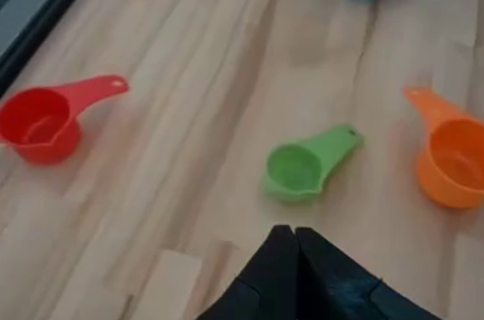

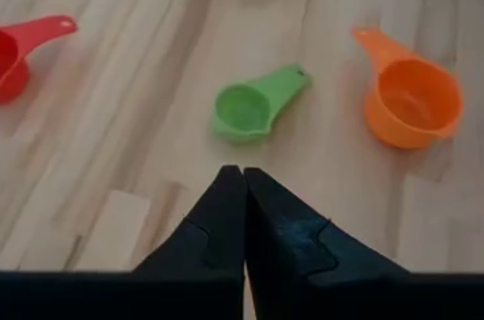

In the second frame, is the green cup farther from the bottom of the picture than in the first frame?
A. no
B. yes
B.
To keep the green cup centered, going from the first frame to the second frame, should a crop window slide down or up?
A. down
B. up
B.
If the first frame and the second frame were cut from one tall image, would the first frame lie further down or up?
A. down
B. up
B.
